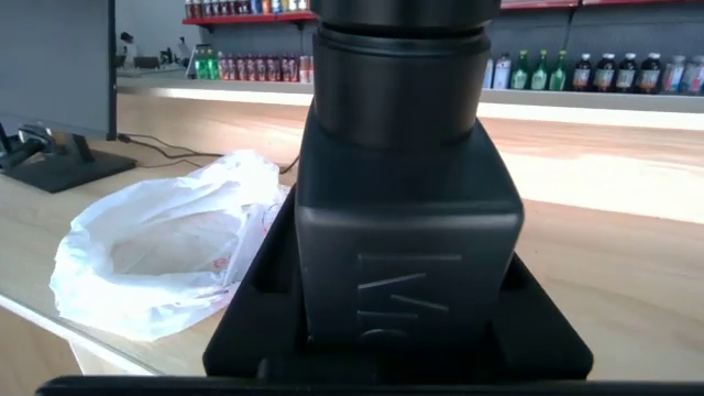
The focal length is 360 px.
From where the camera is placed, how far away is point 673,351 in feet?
1.076

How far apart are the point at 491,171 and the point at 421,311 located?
0.030 metres

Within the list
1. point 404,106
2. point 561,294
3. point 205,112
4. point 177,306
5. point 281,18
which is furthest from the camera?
point 281,18

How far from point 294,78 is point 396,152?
8.187ft

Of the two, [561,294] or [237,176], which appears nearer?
[561,294]

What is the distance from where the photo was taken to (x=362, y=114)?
66 millimetres

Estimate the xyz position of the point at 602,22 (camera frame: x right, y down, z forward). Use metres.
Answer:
(1.157, -0.814, 1.642)

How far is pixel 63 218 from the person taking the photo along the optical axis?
1.955ft

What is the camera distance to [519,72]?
1.775 m

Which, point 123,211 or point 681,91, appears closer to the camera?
point 123,211

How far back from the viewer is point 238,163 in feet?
1.896

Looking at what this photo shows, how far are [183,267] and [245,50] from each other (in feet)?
7.742

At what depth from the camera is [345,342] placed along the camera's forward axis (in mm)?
75

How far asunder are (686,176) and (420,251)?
647 mm

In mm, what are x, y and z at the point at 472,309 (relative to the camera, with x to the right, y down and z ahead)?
(24, 21, 70)

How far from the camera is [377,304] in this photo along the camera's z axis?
0.226 ft

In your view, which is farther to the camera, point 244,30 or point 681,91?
point 244,30

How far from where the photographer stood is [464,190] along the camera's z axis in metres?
0.061

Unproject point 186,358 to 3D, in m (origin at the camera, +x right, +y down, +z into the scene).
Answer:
(-0.154, 0.149, 0.336)

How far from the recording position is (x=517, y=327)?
73 mm

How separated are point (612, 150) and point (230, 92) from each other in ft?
2.128

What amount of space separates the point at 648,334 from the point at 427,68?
423 millimetres

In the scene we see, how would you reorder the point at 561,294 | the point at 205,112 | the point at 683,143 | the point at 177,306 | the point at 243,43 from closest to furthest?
1. the point at 177,306
2. the point at 561,294
3. the point at 683,143
4. the point at 205,112
5. the point at 243,43
